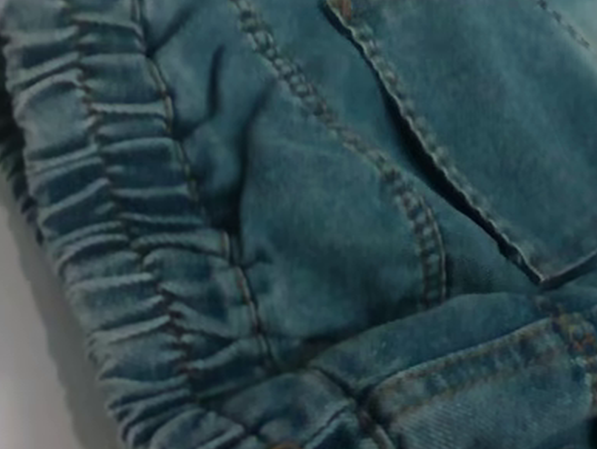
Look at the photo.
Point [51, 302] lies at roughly 231 mm from the camera.
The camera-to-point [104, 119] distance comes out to 229 mm.
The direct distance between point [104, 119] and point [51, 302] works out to 46 mm.
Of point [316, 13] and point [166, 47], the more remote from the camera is point [316, 13].
